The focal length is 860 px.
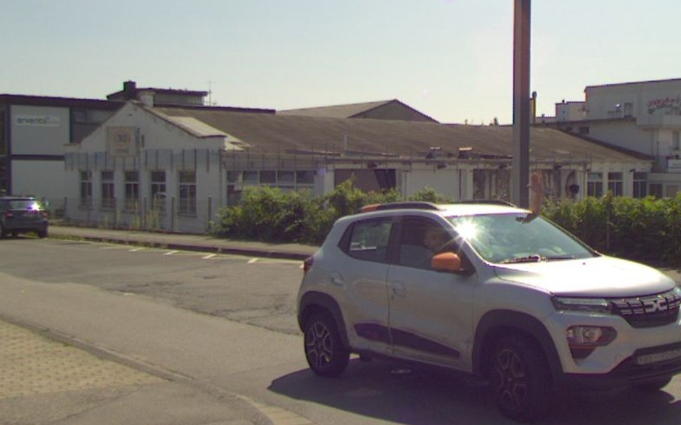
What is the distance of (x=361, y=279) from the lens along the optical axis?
7.32 m

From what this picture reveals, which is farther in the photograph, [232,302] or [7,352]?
[232,302]

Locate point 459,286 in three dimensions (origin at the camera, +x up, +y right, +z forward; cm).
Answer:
(-53, 89, 641)

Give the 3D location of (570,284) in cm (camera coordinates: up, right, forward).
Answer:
(-46, 151, 561)

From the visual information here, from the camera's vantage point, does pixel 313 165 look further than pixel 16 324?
Yes

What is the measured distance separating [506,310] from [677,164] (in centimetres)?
5465

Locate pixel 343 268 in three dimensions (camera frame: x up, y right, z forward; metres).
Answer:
(-0.46, 0.04, 7.53)

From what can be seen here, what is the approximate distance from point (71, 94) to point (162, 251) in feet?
137

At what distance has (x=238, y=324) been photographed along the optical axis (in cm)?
1053

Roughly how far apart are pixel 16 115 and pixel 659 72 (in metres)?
52.3

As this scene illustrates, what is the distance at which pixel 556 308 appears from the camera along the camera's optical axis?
559cm

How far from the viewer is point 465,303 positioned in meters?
6.29

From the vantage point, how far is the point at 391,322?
22.9 ft

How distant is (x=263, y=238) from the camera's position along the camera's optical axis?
2313cm

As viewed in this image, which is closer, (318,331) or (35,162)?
(318,331)

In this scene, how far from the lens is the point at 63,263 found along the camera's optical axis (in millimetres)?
19141

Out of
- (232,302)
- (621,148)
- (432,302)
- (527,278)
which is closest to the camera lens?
(527,278)

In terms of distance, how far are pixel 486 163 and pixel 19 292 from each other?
25.1 meters

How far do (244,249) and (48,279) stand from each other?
6411mm

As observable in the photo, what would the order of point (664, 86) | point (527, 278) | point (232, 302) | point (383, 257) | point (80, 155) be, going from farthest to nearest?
point (664, 86)
point (80, 155)
point (232, 302)
point (383, 257)
point (527, 278)

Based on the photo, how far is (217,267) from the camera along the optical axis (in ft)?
56.3

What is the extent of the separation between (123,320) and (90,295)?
105 inches

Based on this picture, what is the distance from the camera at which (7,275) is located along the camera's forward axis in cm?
1703
